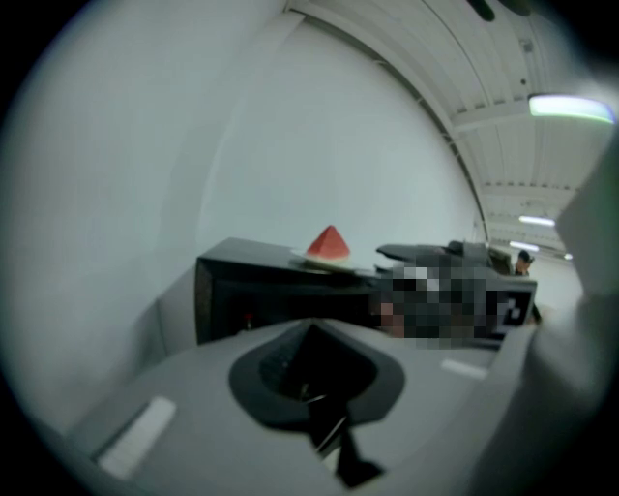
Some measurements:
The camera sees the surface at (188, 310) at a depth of 43 cm.
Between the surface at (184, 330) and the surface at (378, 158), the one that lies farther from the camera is the surface at (378, 158).
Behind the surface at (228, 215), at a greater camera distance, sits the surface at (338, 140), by 15 cm.
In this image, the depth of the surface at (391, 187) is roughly 80 cm.
